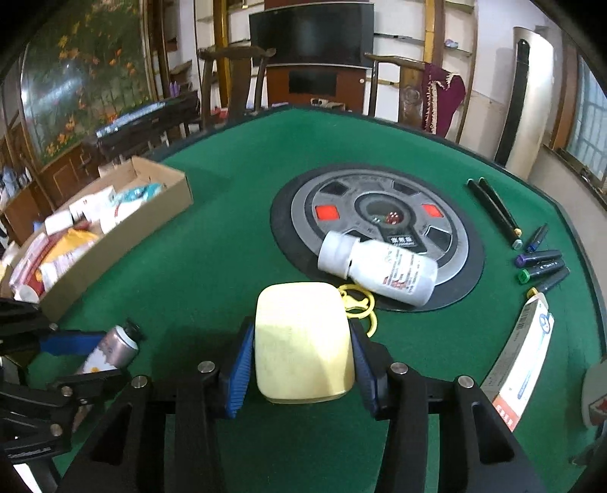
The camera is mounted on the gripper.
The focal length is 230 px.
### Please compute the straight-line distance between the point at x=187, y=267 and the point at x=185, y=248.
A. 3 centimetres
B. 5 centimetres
A

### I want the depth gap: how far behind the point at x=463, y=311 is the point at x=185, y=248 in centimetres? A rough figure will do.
5 centimetres

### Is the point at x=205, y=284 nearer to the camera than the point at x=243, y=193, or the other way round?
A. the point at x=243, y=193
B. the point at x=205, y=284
B

